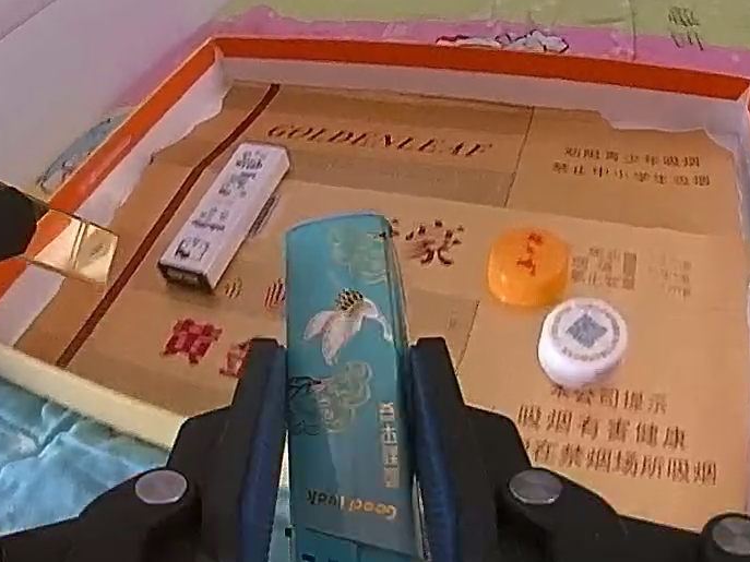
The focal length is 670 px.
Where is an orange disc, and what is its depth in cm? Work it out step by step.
Position in the image: (531, 262)
Opposite edges: (487, 267), (569, 267)
Span in the image = 569 - 487 = 82 px
True span ~ 3.0 cm
Distance from the camera = focal length * true span / span in the image = 670 * 3.0 / 82 = 24.5 cm
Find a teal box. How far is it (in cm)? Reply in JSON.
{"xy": [355, 528], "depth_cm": 10.2}
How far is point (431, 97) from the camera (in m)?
0.36
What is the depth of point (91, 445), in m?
0.21
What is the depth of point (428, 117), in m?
0.35
